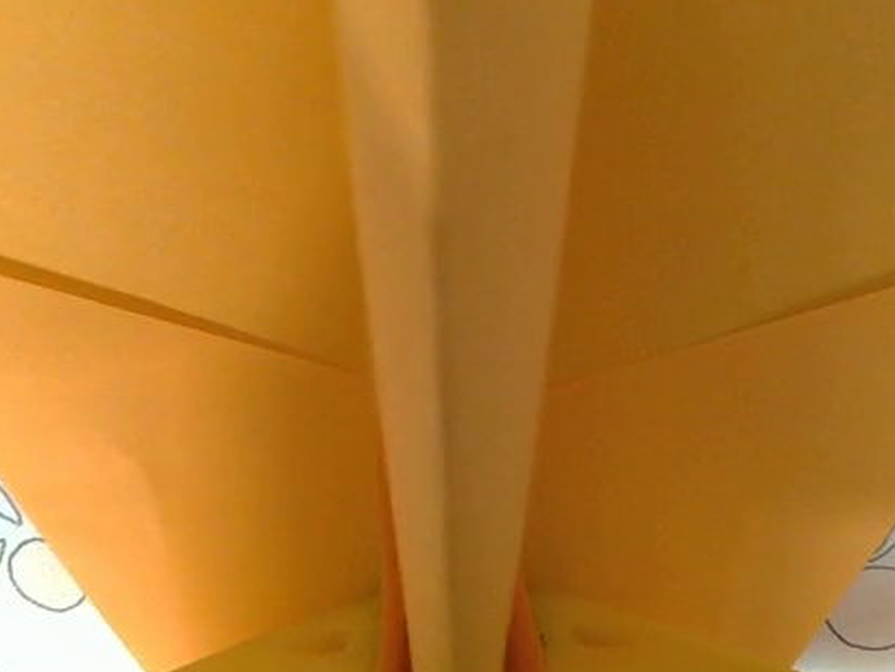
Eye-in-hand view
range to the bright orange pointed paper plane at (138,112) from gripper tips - 2.5 inches
